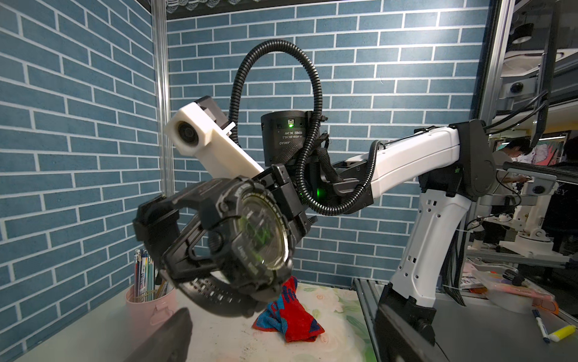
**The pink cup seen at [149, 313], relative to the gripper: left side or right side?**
left

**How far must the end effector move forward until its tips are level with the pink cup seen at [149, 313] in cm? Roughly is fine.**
19

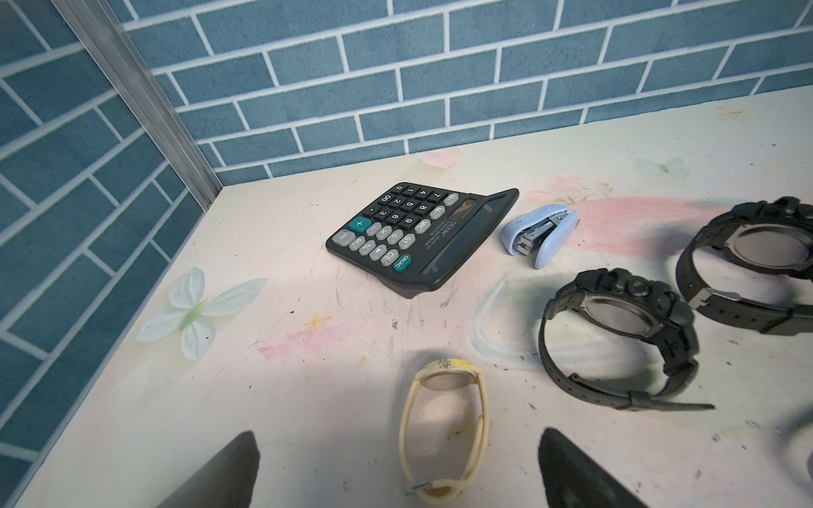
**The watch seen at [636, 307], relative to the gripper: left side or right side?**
right

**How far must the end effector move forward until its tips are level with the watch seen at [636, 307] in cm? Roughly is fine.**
7

